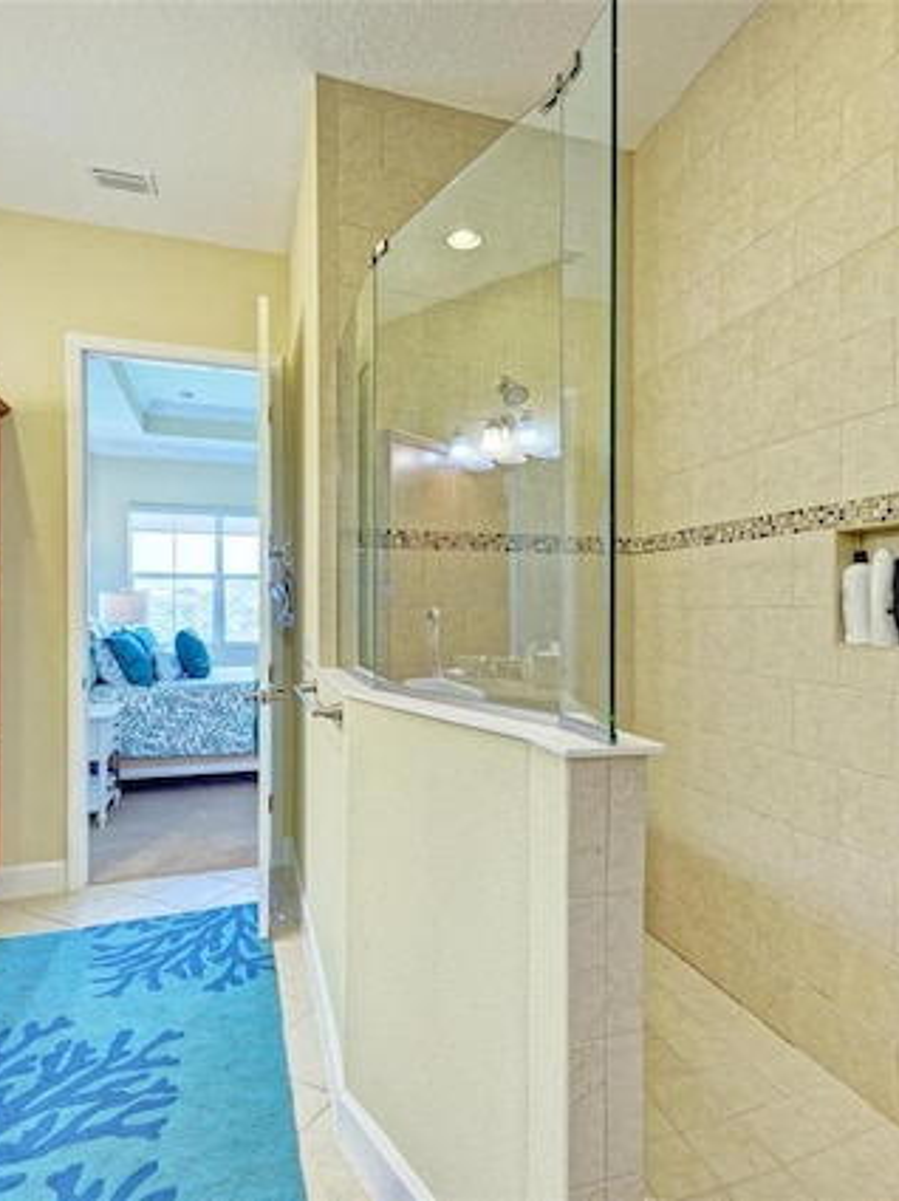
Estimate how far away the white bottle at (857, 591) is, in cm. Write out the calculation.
Opposite edges: (856, 550), (856, 645)
True size: about 23.7 cm
Size in the image = 645 - 550 = 95 px
Focal length: about 710 px
Depth = focal length * true size / size in the image = 710 * 23.7 / 95 = 177.1 cm
